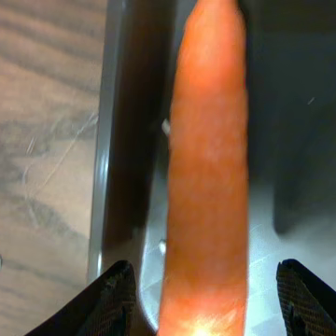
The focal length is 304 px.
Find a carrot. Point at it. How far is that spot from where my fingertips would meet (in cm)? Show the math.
Where the fingertips would meet: pixel (203, 275), depth ≈ 9.5 cm
Carrot: pixel (206, 158), depth ≈ 7.8 cm
Forward = object depth - fingertip depth = 7.8 - 9.5 = -1.7 cm
Right of the fingertips ≈ 0.1 cm
Down from the fingertips ≈ -3.6 cm
Total distance = √(forward² + right² + down²) = √((-1.7)² + 0.1² + (-3.6)²) = 4.0 cm
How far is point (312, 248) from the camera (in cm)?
10.9
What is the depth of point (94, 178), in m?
0.11
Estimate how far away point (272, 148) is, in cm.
9.9
